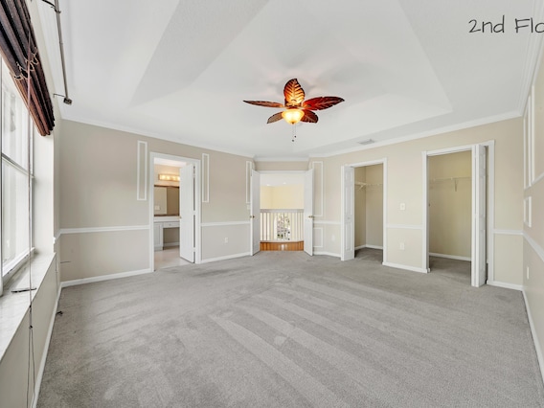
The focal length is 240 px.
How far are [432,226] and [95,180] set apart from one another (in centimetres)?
665

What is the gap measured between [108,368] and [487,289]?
4297 millimetres

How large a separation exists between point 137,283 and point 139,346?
71.7 inches

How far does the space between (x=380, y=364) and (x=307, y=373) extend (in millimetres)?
544

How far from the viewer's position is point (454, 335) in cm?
204

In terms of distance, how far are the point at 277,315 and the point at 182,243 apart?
359cm

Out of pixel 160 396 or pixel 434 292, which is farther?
pixel 434 292

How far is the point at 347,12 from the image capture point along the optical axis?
68.2 inches

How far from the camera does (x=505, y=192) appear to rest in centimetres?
324

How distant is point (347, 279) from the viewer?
145 inches

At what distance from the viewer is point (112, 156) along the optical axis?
3923 millimetres

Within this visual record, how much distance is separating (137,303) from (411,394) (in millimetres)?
2848

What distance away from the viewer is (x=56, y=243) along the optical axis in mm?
2891

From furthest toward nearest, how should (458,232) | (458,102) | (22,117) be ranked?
(458,232) → (458,102) → (22,117)

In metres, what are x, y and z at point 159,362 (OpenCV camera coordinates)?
(-0.82, 1.17, 1.80)

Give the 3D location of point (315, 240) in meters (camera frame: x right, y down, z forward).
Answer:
(1.07, 0.89, 5.74)

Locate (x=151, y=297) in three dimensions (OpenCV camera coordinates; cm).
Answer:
(-150, 117, 307)

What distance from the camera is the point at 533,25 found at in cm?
161

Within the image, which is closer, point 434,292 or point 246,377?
point 246,377

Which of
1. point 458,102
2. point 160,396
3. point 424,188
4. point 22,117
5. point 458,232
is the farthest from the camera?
point 458,232

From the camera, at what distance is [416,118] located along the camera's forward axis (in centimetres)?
346

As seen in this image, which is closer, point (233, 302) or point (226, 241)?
point (233, 302)

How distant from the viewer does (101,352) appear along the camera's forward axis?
1934mm
